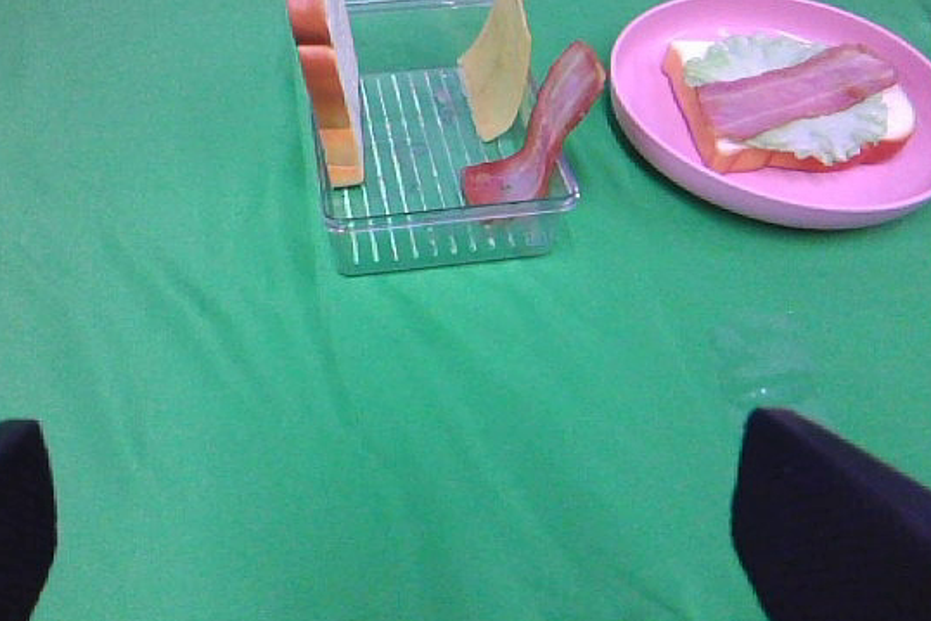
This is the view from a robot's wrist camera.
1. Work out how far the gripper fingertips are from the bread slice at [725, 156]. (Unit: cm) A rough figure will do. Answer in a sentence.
From the fingertips, the distance to the bread slice at [725, 156] comes to 43 cm.
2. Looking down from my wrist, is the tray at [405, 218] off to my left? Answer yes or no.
No.
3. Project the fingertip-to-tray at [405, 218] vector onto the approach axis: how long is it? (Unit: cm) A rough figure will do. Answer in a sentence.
To be level with the tray at [405, 218], the gripper must still advance 31 cm.
